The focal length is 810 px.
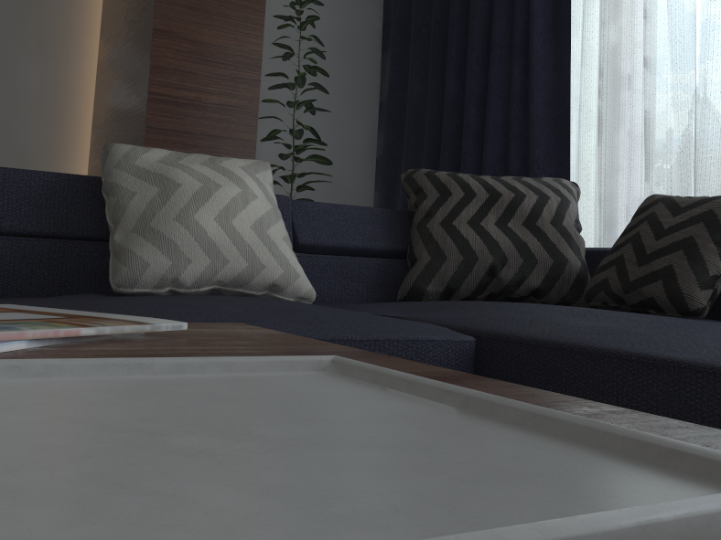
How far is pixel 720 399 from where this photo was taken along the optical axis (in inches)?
43.6

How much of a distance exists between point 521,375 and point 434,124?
9.66 feet

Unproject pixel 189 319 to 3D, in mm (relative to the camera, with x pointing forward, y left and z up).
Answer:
(1366, 282, -80)

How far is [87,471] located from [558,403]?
260 mm

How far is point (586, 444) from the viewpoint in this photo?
0.97 ft

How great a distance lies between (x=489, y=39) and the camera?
391 cm

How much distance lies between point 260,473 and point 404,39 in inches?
180

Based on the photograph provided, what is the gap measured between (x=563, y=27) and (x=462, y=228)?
1521 mm

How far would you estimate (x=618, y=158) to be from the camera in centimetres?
324

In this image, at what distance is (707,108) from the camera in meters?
2.85

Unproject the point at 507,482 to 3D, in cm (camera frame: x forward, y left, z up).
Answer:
(24, -4, -6)

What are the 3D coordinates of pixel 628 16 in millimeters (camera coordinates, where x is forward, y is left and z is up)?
(3241, -1113, 1050)

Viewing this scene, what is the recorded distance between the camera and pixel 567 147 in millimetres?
3398

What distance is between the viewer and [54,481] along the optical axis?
22 centimetres

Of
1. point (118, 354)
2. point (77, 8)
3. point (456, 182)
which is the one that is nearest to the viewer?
point (118, 354)

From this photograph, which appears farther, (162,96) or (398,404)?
(162,96)

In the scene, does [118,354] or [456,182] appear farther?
[456,182]

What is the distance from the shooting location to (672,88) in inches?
117

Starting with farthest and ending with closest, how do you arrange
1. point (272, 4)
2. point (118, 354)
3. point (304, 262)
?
point (272, 4)
point (304, 262)
point (118, 354)

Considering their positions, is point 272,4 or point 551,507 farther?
point 272,4

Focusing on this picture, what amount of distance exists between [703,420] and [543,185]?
4.82ft

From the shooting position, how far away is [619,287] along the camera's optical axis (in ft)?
6.84

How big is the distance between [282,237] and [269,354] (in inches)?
58.3
